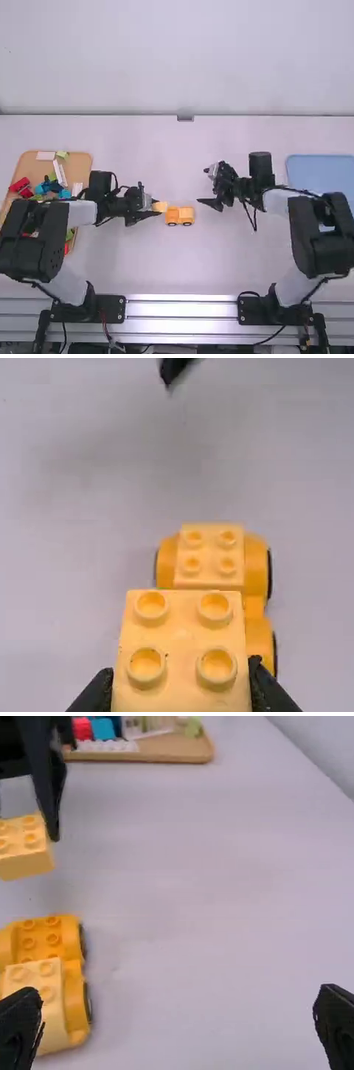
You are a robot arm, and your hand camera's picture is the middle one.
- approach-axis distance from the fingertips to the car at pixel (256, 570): 7.6 cm
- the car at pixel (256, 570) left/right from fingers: 3.5 cm to the right
